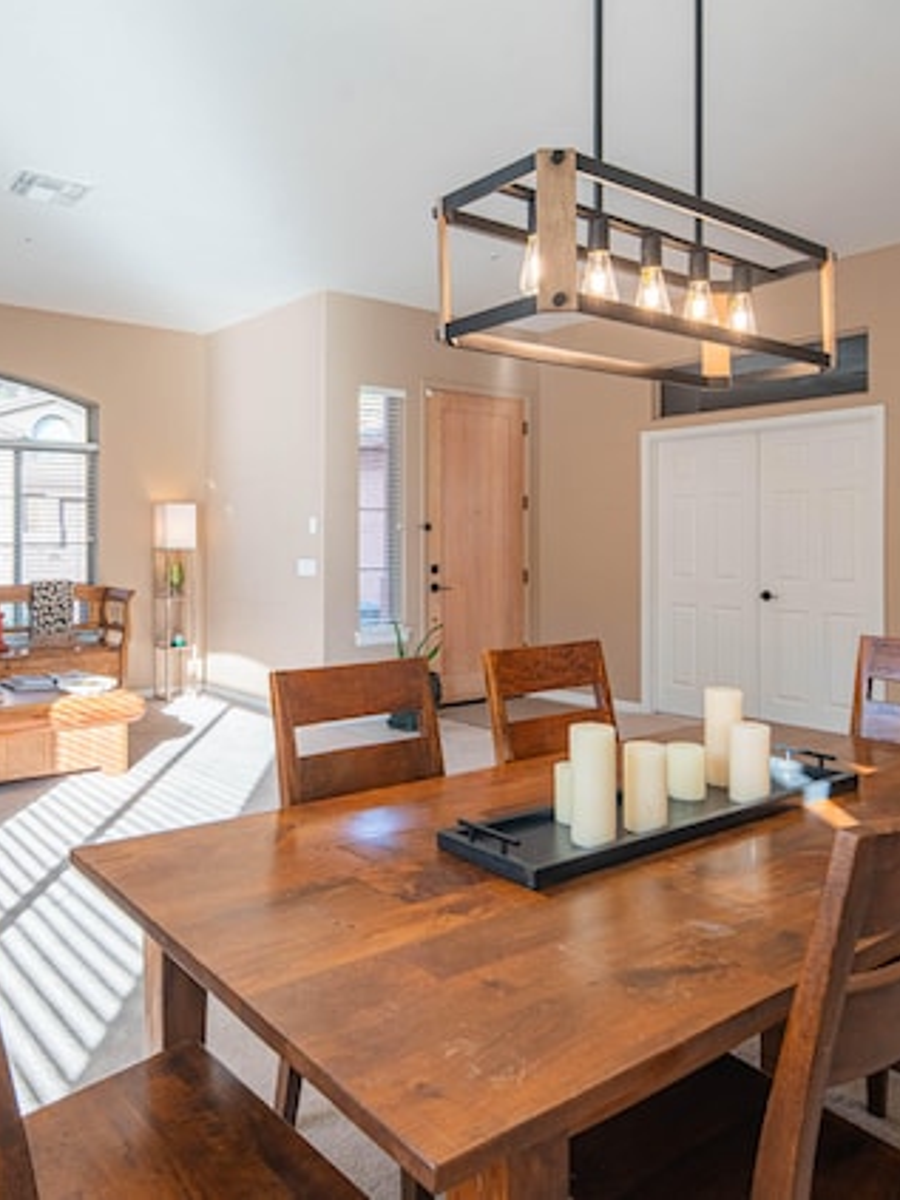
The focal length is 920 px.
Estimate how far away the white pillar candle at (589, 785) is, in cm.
143.1
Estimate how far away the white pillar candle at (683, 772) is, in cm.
167.6
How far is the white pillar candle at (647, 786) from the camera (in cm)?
148.9
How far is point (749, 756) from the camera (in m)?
1.679
